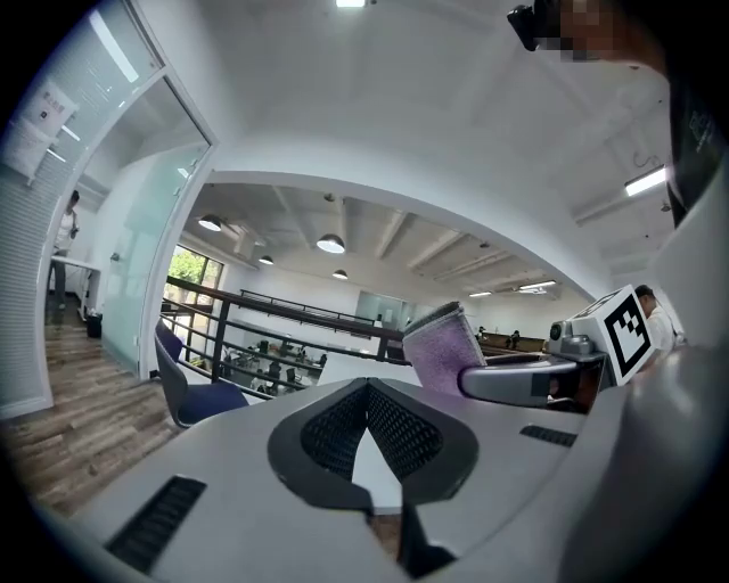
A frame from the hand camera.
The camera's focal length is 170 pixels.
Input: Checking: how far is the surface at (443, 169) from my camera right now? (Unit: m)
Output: 1.55 m
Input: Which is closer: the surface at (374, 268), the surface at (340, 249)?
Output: the surface at (340, 249)
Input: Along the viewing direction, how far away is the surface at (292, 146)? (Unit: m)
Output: 1.41 m
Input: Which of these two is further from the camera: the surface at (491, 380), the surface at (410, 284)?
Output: the surface at (410, 284)
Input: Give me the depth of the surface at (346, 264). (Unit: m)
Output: 6.64 m
